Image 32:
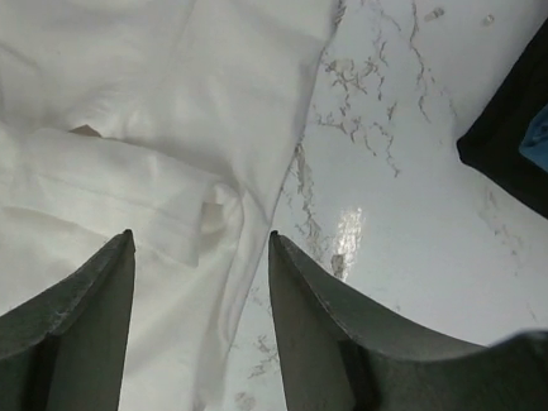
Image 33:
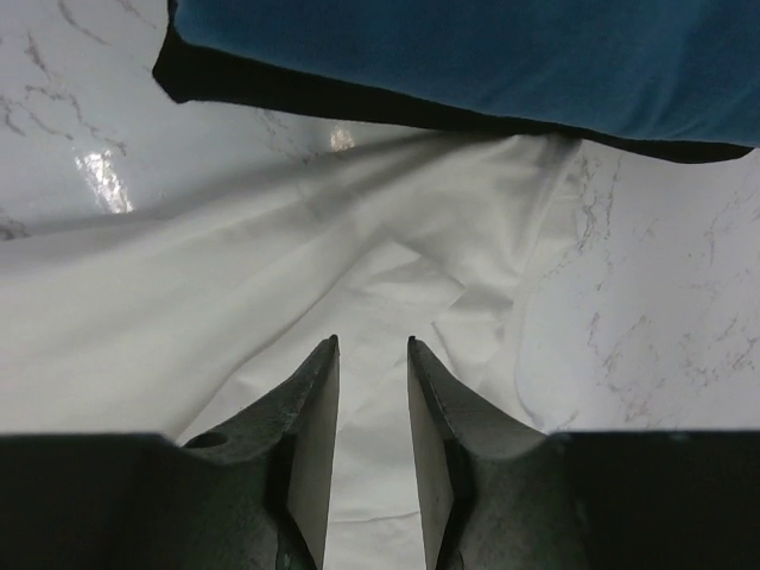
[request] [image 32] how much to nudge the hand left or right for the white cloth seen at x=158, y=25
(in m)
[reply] left: 0.024
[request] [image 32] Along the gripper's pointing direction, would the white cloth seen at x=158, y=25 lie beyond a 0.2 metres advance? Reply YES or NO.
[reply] NO
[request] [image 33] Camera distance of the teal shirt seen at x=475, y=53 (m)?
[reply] 0.106
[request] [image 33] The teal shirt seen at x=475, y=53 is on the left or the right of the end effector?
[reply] right
